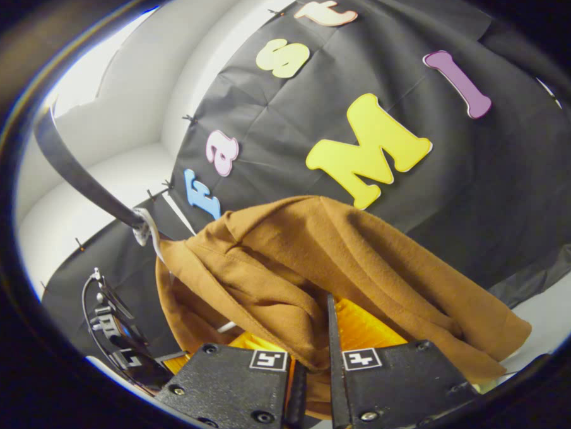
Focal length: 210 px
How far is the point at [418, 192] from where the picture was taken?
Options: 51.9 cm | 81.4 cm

51.9 cm

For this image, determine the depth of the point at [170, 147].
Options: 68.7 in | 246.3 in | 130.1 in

68.7 in

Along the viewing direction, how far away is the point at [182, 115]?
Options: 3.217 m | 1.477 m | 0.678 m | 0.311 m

1.477 m

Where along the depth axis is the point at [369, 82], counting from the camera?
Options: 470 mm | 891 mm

470 mm

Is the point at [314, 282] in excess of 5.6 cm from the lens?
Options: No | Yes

Yes

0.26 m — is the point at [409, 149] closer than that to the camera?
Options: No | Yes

No

